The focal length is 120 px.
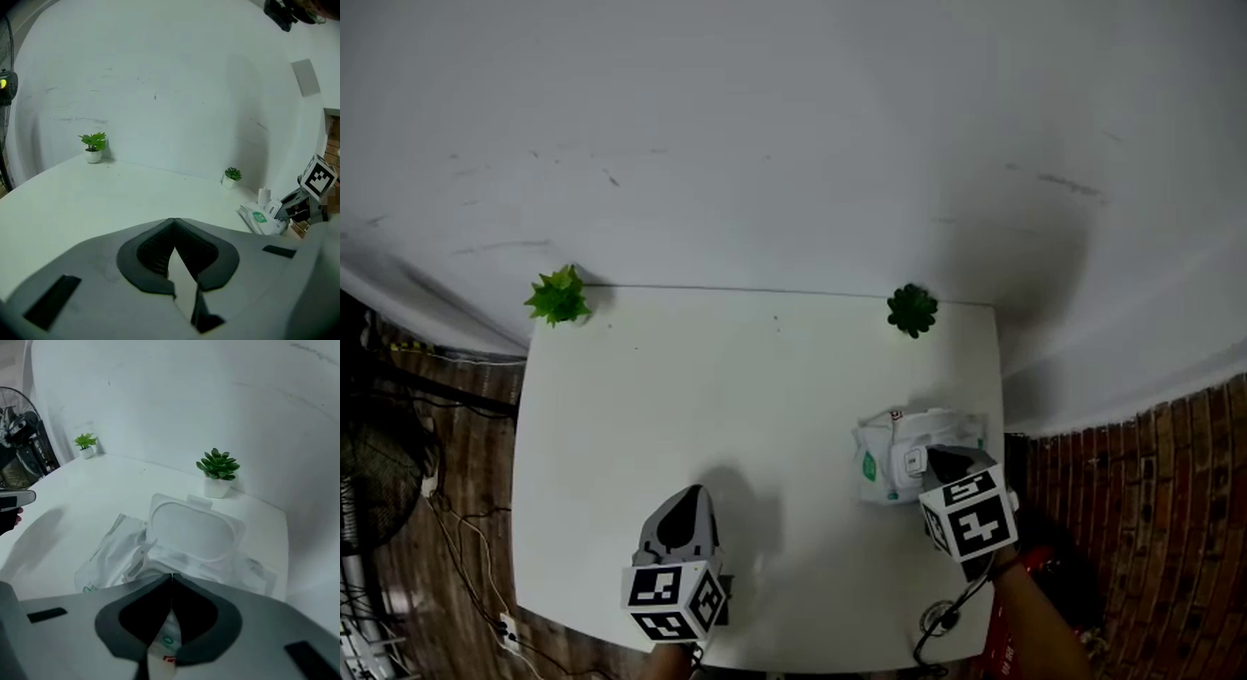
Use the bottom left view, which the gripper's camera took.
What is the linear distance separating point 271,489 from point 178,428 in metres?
0.234

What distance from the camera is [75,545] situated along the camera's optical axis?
0.155m

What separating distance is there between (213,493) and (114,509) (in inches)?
7.41

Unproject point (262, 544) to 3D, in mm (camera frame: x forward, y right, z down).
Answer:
(149, 142, 52)

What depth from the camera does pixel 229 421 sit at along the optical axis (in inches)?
6.78

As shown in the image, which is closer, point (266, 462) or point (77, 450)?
point (266, 462)

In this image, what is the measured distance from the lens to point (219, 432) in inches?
7.71

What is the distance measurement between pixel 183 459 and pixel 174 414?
10.4 centimetres

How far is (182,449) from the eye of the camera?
26.3 centimetres

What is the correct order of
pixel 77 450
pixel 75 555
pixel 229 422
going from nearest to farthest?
pixel 75 555 → pixel 229 422 → pixel 77 450

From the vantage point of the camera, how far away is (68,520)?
0.193 meters

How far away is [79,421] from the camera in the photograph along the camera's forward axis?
1.381 ft

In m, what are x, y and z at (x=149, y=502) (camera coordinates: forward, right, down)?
(0.219, -0.038, -0.013)

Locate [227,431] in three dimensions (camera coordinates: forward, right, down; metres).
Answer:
(0.186, 0.105, -0.146)

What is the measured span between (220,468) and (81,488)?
0.324 m

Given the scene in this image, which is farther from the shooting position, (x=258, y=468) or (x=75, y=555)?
(x=258, y=468)

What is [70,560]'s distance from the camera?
13.7cm

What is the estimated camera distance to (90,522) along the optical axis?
0.188 meters

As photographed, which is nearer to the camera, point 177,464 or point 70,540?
point 70,540

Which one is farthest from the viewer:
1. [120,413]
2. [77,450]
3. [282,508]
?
[77,450]

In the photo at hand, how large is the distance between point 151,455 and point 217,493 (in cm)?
22.1

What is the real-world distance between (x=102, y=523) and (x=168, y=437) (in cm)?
23.7

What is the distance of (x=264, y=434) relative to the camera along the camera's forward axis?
0.151m
